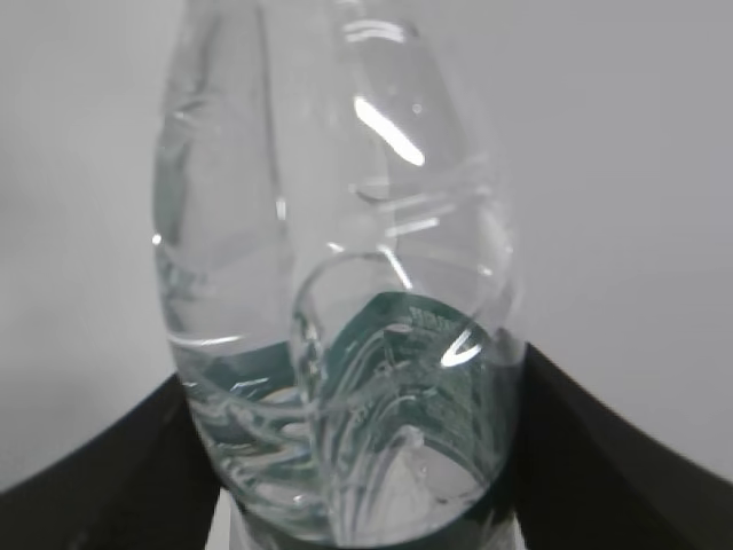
whats closer to the camera point 648,332 or point 91,468
Point 91,468.
Find which of point 692,18 and point 150,305 lies farther from the camera.
Point 692,18.
Which of these is closer to the viewer: point 670,217 or point 696,472?
Point 696,472.
Find the depth of point 173,490.
8.5 cm.
How far do you reckon point 150,305 is from point 692,18?
37.9 cm.
In three-dimensional space, how far apart are point 173,490 and point 91,468?
1.5 cm.
